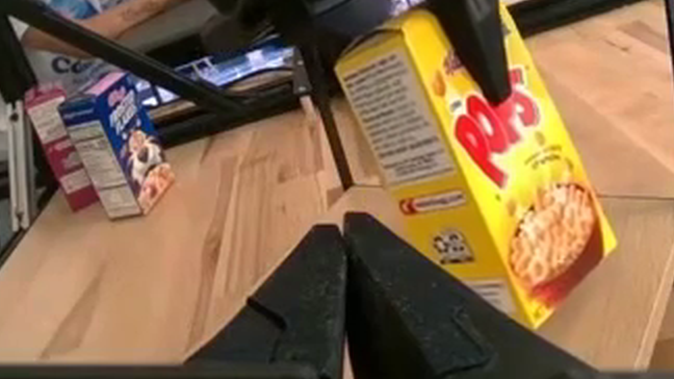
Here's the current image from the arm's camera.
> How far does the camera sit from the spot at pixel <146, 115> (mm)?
The depth is 649 millimetres.
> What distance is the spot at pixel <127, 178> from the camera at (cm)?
Roughly 62.0 centimetres.
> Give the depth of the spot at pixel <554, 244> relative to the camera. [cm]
The depth is 28.4 centimetres.
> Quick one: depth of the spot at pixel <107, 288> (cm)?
Estimated at 52.7 centimetres.
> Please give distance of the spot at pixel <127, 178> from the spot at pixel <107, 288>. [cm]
They're about 12.9 centimetres apart.
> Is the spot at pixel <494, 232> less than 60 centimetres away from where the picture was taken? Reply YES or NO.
YES
